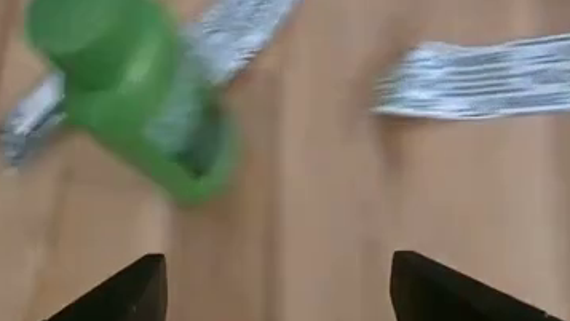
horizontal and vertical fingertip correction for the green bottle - 3.4 cm left, then 3.0 cm up
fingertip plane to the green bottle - 2.7 cm
